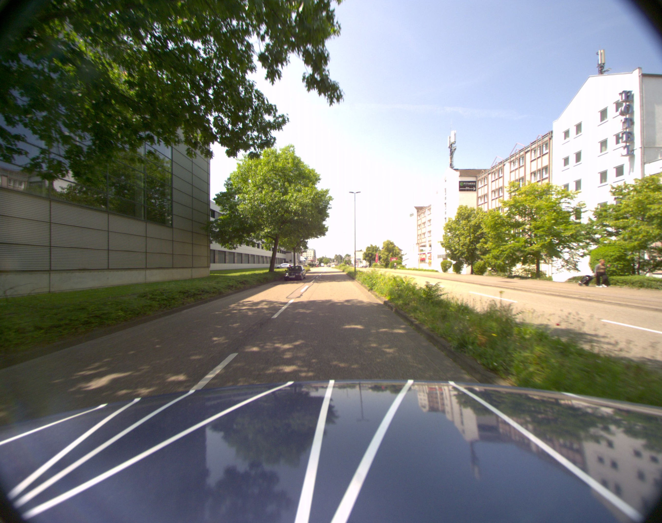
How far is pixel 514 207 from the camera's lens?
62.6 feet

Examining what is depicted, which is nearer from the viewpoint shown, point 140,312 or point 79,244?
point 140,312

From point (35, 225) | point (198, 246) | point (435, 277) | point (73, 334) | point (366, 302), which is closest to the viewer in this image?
point (73, 334)

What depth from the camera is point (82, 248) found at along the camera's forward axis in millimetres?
12117

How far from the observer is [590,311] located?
8.21 meters

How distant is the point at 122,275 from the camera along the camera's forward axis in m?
14.5

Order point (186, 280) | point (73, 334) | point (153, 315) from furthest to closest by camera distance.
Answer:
1. point (186, 280)
2. point (153, 315)
3. point (73, 334)

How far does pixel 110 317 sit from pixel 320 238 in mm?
38328

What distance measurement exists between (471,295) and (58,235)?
20.2 meters

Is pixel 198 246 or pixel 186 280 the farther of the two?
pixel 198 246

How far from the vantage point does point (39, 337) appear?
4.53m

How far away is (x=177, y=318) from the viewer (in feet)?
24.9

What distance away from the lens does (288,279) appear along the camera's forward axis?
68.7 ft

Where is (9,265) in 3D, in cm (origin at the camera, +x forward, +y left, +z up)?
(935, 1300, -7)

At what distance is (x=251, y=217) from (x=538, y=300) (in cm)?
1795

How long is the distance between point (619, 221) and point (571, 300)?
8.08 metres

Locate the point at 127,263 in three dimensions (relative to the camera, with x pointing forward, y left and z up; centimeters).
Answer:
(1478, 1303, 1)

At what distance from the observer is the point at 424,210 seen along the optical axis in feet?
210

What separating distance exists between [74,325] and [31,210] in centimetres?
978

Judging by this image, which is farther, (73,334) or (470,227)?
(470,227)

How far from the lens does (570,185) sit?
24.6 metres

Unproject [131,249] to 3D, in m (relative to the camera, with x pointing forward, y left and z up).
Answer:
(15.13, 13.05, 0.95)

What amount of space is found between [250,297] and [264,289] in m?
3.64
